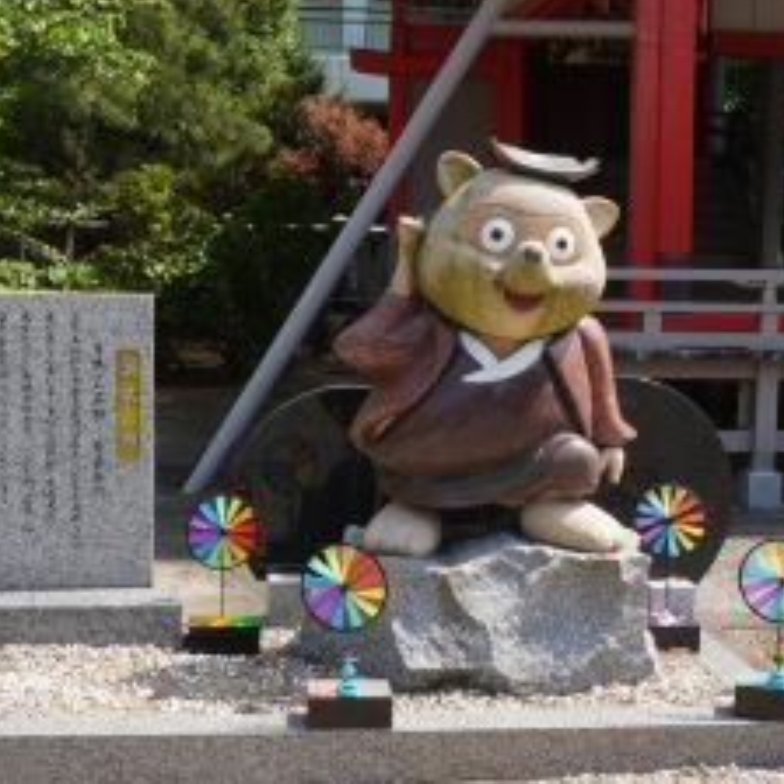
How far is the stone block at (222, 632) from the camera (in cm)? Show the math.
Endpoints: (183, 634), (261, 635)
Actual size ≈ 31.4 cm
Apparent size = √((261 − 183)² + (635 − 634)²) = 78 px
Focal length ≈ 1410 px
Depth = focal length × actual size ÷ apparent size = 1410 × 31.4 ÷ 78 = 567.6 cm
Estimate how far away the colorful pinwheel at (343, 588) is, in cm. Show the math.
Endpoints: (343, 543), (343, 633)
Actual size ≈ 32.1 cm
Apparent size = 633 − 543 = 90 px
Depth = focal length × actual size ÷ apparent size = 1410 × 32.1 ÷ 90 = 502.9 cm
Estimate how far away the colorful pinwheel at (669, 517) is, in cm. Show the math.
Endpoints: (669, 483), (669, 558)
Actual size ≈ 31.9 cm
Apparent size = 558 − 483 = 75 px
Depth = focal length × actual size ÷ apparent size = 1410 × 31.9 ÷ 75 = 599.7 cm
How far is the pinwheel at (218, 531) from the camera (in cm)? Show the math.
Endpoints: (222, 493), (222, 569)
Actual size ≈ 30.8 cm
Apparent size = 569 − 493 = 76 px
Depth = focal length × actual size ÷ apparent size = 1410 × 30.8 ÷ 76 = 571.4 cm
